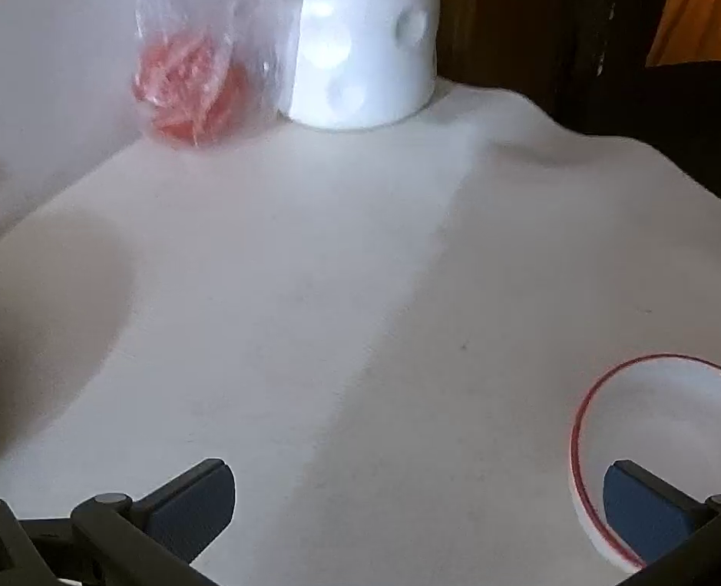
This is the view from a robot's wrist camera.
Given the counter located at <375, 299> and point <720, 41>, return the one farther from the camera. Tell me briefly.
The farther one is point <720, 41>.
In terms of depth, which comes first from the camera: the plastic bag located at <206, 30> or the red-rimmed bowl located at <682, 437>? Tell me briefly.
Should be the red-rimmed bowl.
From this vantage point, how far off is the bottle located at <363, 22>? Tell me briefly.
Maybe 11.6 in.
depth check: point <398, 438> beyond point <327, 73>?
Nope
How much extra depth does point <566, 117> have over point <185, 289>? Tell me briefly.
My estimate is 14.1 in.
Say which is more distant from the camera: point <317, 381> or point <682, 213>. Tell me briefly.
That would be point <682, 213>.
how far is the bottle located at <363, 22> from the red-rimmed bowl located at <682, 437> in real life
Tell me briefly.
Around 10.3 in.
